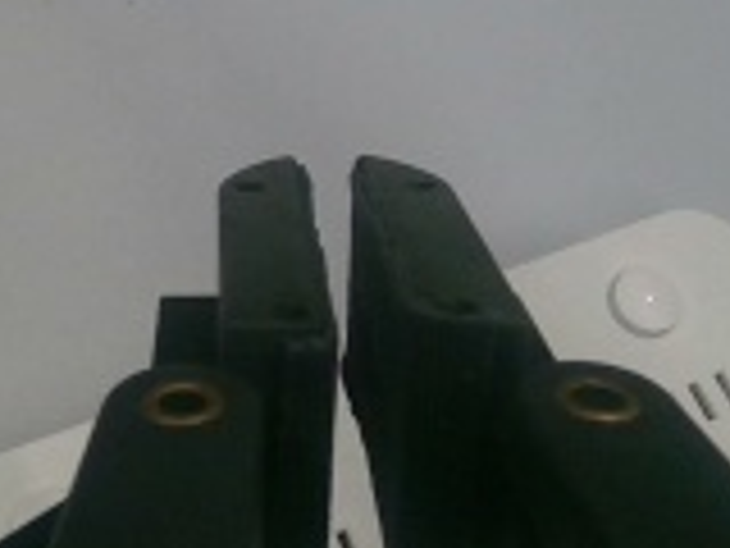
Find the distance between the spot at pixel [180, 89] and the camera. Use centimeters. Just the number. 25
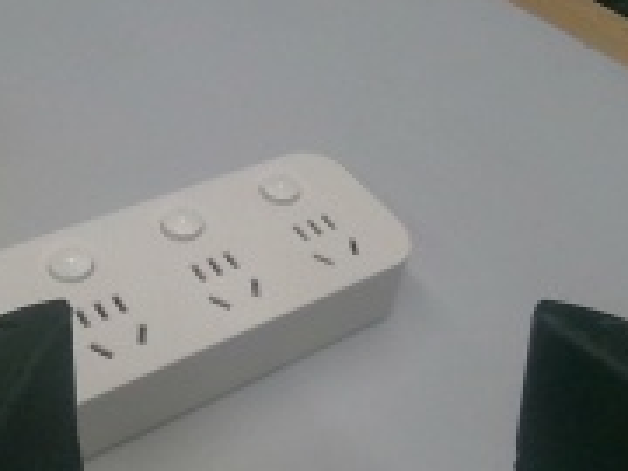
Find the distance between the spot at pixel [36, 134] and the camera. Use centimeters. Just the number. 34
